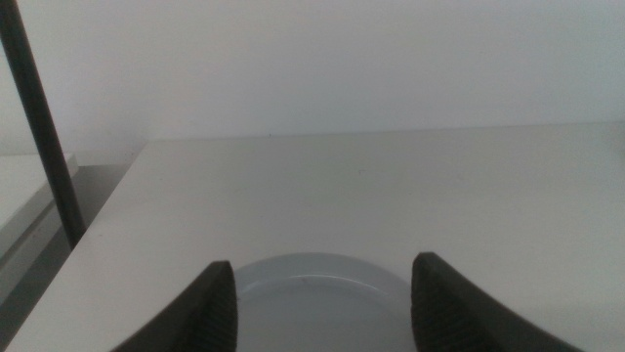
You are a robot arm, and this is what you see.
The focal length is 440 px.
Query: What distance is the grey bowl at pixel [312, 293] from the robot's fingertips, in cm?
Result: 24.5 cm
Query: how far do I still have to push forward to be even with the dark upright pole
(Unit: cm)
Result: 28.7 cm
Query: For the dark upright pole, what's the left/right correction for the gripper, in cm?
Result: left by 24.5 cm
